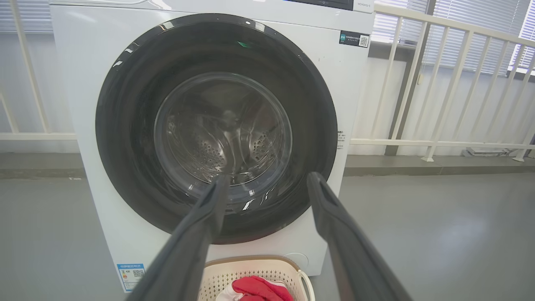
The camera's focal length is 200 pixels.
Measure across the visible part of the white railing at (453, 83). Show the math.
True size ≈ 93.6 cm
Opposite edges: (442, 146), (464, 23)
Apparent size = √((464 − 442)² + (146 − 23)²) = 125 px
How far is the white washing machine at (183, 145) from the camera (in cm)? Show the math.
True size ≈ 59.8 cm
Opposite edges: (79, 145), (347, 145)
Apparent size = 347 − 79 = 268 px
Depth = focal length × true size / apparent size = 200 × 59.8 / 268 = 44.6 cm
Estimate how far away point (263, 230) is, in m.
0.51
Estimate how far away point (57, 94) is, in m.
1.16
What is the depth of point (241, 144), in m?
0.50
